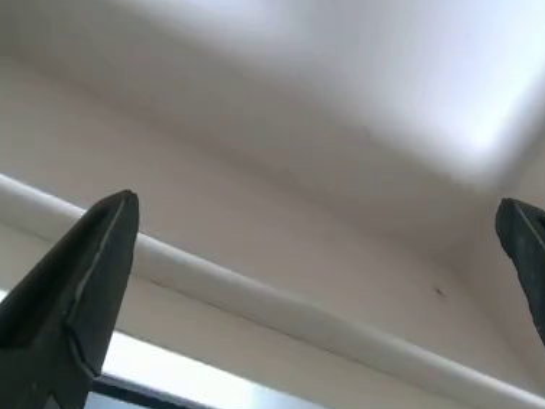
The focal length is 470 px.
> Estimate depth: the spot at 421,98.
Roughly 30.1 cm.
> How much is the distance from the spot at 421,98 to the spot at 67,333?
Roughly 26.9 cm.
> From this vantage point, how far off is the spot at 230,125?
Roughly 30.7 cm.
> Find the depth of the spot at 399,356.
Roughly 20.0 cm.
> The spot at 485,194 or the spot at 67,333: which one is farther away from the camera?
The spot at 485,194.
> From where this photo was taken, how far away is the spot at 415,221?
Roughly 32.2 cm.
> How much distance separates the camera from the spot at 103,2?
Roughly 28.2 cm.
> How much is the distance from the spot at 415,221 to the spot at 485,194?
Roughly 4.9 cm.
